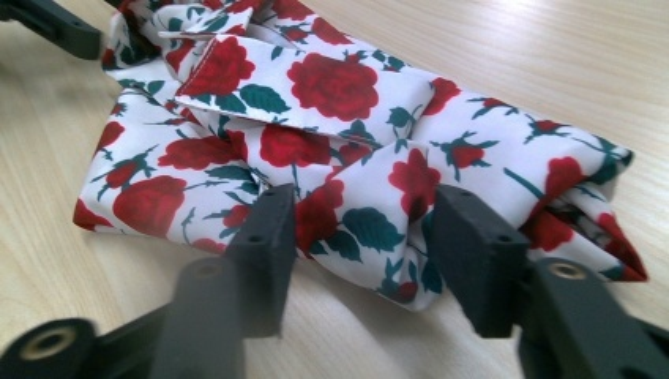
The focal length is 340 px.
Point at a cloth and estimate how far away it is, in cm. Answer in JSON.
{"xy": [265, 103], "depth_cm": 14.1}
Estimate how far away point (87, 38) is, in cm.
19.4
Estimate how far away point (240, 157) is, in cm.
13.9
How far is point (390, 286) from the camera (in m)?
0.096
